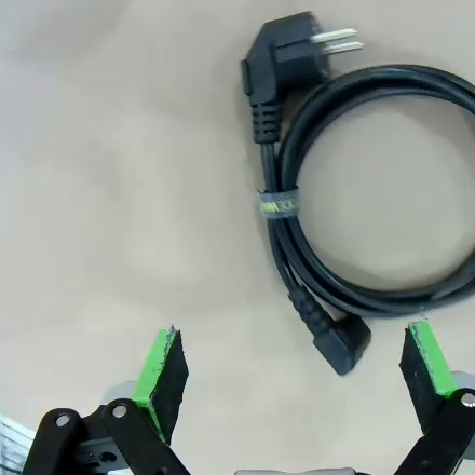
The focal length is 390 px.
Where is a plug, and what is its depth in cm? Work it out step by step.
Position in the image: (341, 340)
Opposite edges: (302, 287), (359, 358)
Apparent size = √((359 − 302)² + (358 − 287)²) = 91 px
Real size ≈ 5.0 cm
Depth = focal length × real size / apparent size = 390 × 5.0 / 91 = 21.4 cm
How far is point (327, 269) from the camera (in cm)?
20.8
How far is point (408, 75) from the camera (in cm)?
17.4
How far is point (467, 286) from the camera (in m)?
0.221
